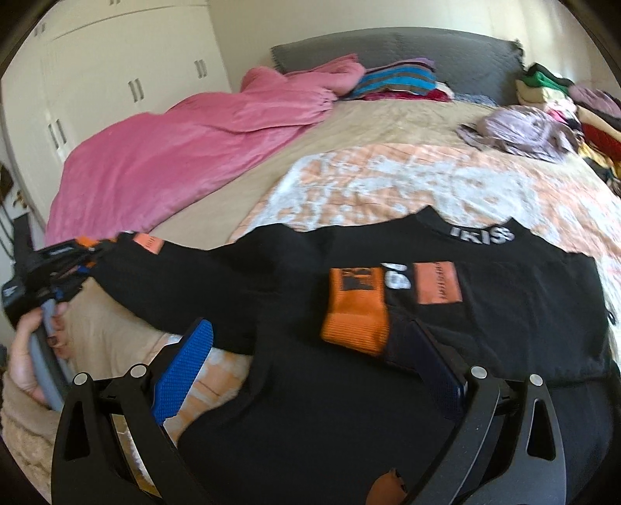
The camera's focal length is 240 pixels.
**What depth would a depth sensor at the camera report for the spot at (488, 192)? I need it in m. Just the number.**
0.309

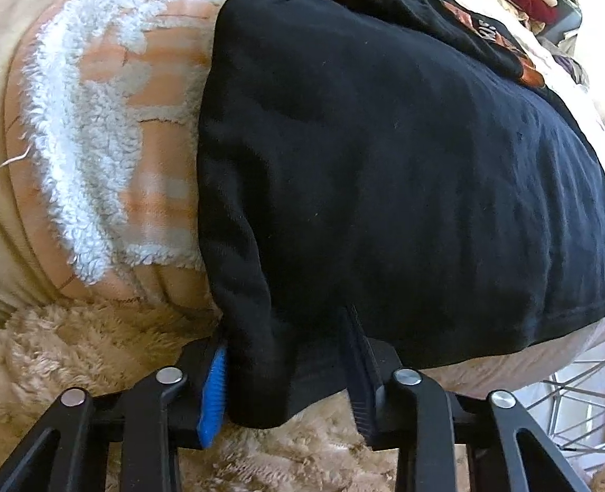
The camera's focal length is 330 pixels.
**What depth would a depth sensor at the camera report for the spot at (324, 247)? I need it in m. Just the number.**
0.116

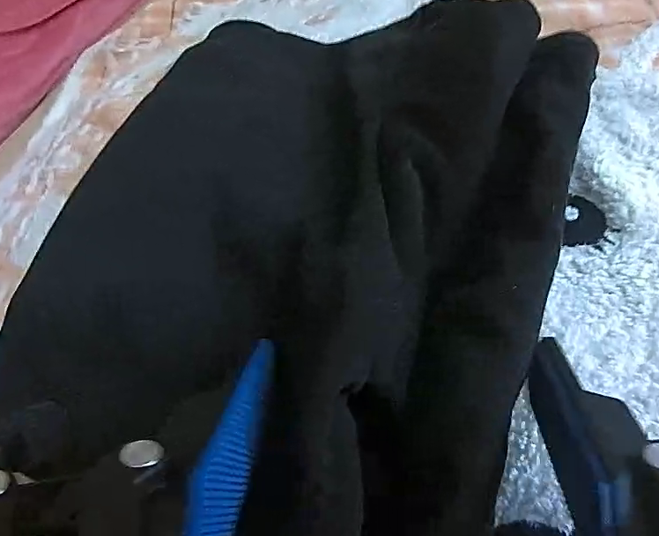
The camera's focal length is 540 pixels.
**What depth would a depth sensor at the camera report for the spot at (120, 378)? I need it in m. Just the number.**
0.144

